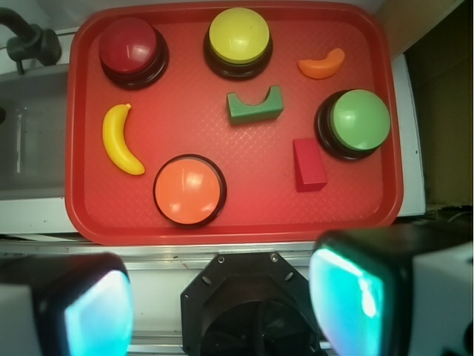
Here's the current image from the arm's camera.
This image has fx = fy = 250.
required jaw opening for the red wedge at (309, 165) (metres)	0.034
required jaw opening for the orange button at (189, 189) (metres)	0.079
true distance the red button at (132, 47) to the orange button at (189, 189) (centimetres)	18.5
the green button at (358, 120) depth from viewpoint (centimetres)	27.3
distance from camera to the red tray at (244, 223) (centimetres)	29.6
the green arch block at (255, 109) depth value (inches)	11.2
